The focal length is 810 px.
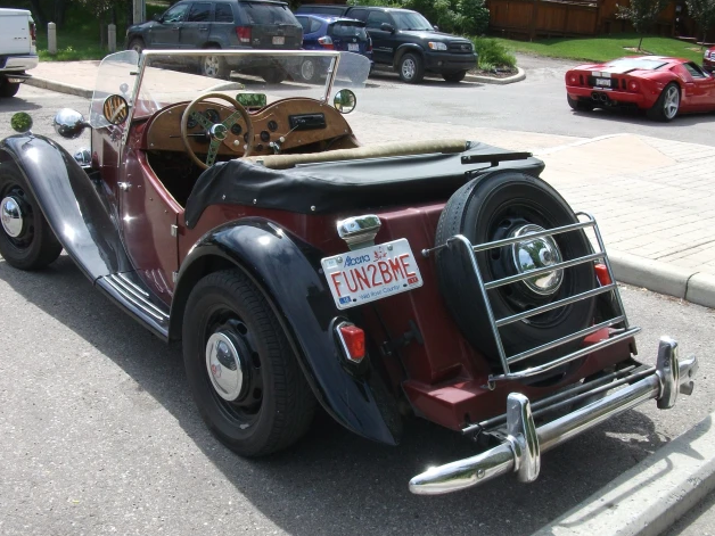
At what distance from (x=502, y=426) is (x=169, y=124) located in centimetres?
254

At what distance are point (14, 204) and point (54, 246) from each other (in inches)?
14.1

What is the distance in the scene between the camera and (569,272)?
3452mm

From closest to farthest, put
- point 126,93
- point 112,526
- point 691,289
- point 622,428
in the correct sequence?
1. point 112,526
2. point 622,428
3. point 126,93
4. point 691,289

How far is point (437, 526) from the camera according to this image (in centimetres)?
300

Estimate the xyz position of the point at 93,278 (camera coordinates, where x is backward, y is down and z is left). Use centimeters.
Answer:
(-434, 6, 142)

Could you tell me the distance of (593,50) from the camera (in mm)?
28223

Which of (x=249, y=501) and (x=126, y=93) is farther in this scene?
(x=126, y=93)

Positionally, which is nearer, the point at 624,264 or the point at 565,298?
the point at 565,298

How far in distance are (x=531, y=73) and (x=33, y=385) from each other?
20.7 meters

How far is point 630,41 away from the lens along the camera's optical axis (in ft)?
101

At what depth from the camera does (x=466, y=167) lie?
368 cm

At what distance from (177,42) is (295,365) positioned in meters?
15.2

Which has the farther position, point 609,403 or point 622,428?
point 622,428

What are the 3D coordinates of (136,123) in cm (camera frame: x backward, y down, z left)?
(-449, -81, 124)

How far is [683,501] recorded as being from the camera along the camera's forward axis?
10.2 feet

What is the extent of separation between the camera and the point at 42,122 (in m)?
11.0

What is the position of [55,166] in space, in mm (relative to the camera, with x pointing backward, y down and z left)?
(-4874, -615, 1835)

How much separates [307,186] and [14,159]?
268cm

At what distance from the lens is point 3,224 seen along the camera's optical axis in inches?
207

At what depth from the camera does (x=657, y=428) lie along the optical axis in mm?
3787

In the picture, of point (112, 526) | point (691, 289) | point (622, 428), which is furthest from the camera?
point (691, 289)

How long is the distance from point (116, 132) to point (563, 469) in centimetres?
308
